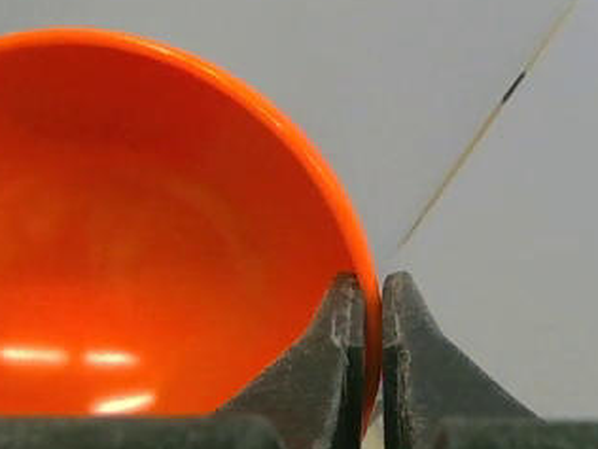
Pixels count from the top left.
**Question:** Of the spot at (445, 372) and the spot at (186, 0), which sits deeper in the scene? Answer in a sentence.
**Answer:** When the spot at (445, 372) and the spot at (186, 0) are compared by camera distance, the farther is the spot at (186, 0).

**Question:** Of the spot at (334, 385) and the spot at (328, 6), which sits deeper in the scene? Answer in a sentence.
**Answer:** When the spot at (334, 385) and the spot at (328, 6) are compared by camera distance, the farther is the spot at (328, 6).

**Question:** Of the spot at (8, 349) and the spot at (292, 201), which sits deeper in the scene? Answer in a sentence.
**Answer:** When the spot at (8, 349) and the spot at (292, 201) are compared by camera distance, the farther is the spot at (8, 349).

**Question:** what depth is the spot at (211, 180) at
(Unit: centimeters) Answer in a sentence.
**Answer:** Looking through the camera, the spot at (211, 180) is about 17.0 cm away.

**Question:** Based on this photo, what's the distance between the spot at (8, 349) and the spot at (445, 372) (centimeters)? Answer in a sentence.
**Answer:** Taking depth into account, the spot at (8, 349) and the spot at (445, 372) are 12.5 cm apart.

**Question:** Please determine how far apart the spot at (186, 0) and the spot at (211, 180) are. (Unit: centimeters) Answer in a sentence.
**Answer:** In the real scene, the spot at (186, 0) and the spot at (211, 180) are separated by 33.5 cm, point to point.

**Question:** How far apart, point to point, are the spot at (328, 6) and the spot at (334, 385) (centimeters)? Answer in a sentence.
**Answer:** Measured point to point, the spot at (328, 6) and the spot at (334, 385) are 44.2 cm apart.

